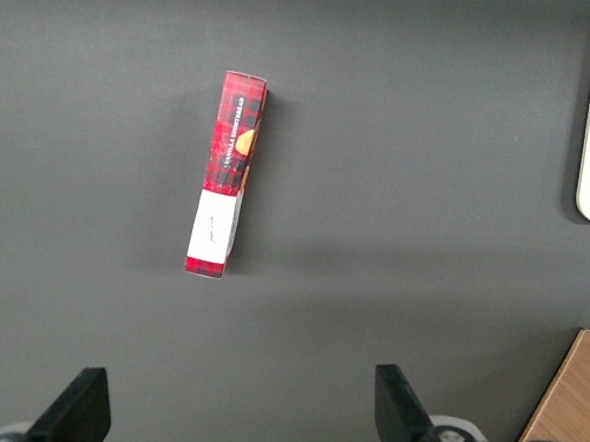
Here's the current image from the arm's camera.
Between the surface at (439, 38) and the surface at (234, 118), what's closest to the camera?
The surface at (234, 118)
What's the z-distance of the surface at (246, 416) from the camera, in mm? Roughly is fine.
600 mm
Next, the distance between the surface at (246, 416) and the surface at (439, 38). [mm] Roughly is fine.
525 mm
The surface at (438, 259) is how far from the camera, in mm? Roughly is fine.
576 mm
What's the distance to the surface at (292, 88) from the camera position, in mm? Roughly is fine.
526 mm
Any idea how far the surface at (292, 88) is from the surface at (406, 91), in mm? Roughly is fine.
132 mm
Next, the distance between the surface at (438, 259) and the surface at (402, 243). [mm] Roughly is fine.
50 mm
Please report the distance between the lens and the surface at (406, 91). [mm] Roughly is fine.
535 mm
